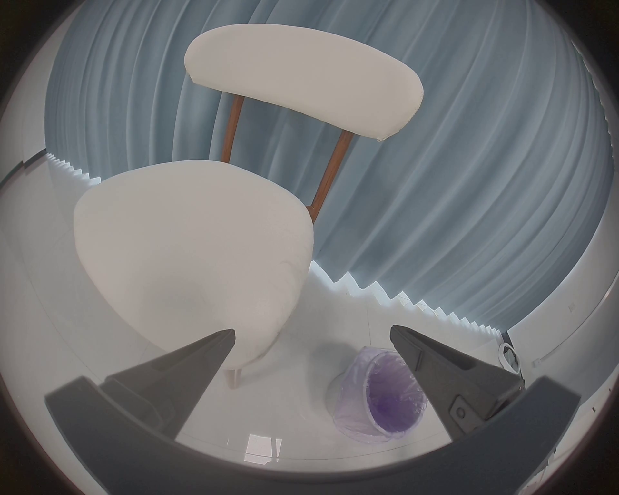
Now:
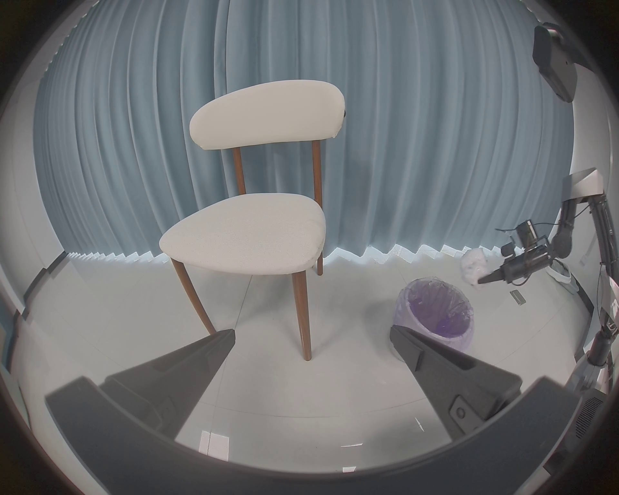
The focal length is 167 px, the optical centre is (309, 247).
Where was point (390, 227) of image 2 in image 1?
[380, 265]
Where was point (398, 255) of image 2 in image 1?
[373, 294]
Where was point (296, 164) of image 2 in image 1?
[308, 150]
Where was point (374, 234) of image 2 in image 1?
[359, 263]
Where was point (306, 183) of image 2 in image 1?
[310, 178]
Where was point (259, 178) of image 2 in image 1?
[255, 147]
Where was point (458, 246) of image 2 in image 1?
[433, 305]
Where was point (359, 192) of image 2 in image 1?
[366, 216]
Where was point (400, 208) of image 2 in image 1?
[400, 252]
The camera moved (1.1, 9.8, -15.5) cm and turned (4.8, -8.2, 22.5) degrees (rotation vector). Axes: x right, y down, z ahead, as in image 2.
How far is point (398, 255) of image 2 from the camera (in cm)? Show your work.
Same point in image 1: (373, 294)
Lens distortion: too large to triangulate
Estimated depth ≈ 96.3 cm
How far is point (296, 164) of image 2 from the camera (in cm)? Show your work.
Same point in image 1: (308, 150)
Lens distortion: too large to triangulate
Estimated depth ≈ 68.9 cm
